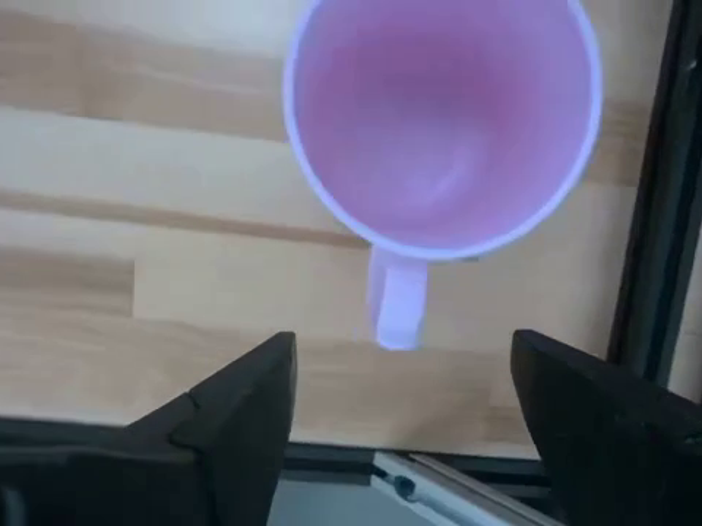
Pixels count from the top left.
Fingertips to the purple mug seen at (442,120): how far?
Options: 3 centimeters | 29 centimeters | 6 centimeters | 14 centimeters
14 centimeters
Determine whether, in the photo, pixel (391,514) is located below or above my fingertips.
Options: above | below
below
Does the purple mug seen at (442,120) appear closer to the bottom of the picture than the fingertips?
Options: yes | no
no
